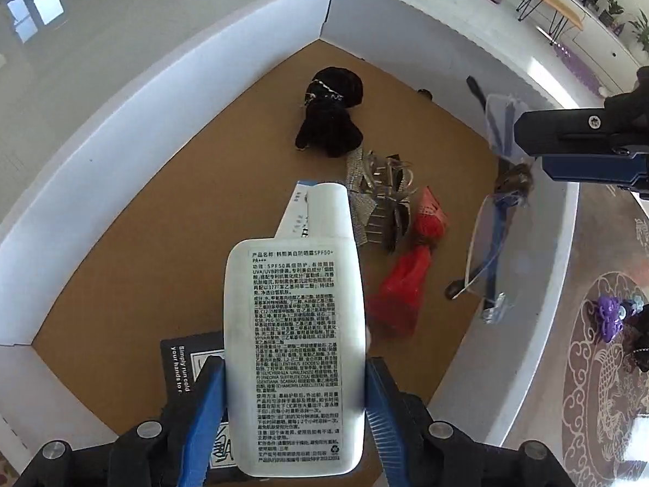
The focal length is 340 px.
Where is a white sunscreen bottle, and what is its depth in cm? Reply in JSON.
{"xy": [292, 293], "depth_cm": 11.4}
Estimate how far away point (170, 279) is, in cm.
25.0
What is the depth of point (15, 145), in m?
0.30
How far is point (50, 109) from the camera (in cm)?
31.4
